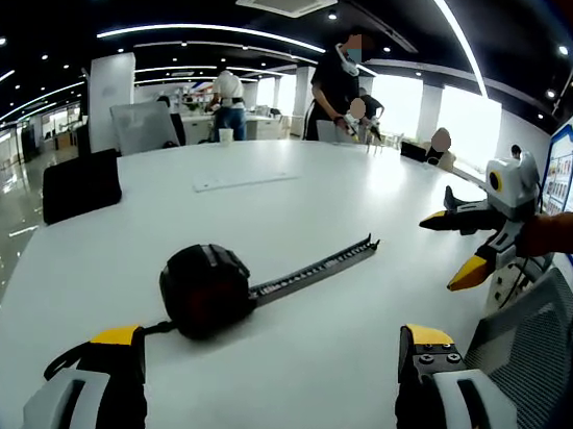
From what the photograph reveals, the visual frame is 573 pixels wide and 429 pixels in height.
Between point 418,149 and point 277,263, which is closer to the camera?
point 277,263

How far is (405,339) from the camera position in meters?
0.09

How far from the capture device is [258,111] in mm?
4768

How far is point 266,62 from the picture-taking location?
18.401 feet

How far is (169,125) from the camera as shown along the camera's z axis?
1.10m

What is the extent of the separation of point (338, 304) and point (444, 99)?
5964mm

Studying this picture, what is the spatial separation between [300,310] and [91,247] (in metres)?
0.37

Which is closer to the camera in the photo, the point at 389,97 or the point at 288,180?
the point at 288,180

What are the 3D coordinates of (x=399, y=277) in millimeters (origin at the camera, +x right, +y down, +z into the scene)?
(181, 97, 307)

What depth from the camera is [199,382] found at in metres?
0.14

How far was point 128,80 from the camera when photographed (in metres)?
2.79

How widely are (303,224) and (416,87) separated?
6080mm

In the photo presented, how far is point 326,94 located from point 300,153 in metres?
0.76

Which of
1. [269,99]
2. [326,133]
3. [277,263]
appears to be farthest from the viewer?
[269,99]

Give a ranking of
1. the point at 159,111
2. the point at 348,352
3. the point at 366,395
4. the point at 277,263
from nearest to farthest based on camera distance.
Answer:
1. the point at 366,395
2. the point at 348,352
3. the point at 277,263
4. the point at 159,111

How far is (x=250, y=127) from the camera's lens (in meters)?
3.27

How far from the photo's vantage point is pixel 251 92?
6.11 m

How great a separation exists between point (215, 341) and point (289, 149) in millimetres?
999

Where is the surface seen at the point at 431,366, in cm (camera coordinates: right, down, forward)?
(5.8, 5.7, 5.6)

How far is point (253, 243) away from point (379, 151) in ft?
5.11

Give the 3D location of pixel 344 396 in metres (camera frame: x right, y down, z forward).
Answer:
(0.056, 0.166, 0.146)

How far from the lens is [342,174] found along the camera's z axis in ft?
2.57

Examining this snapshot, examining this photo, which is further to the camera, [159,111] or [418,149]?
[418,149]
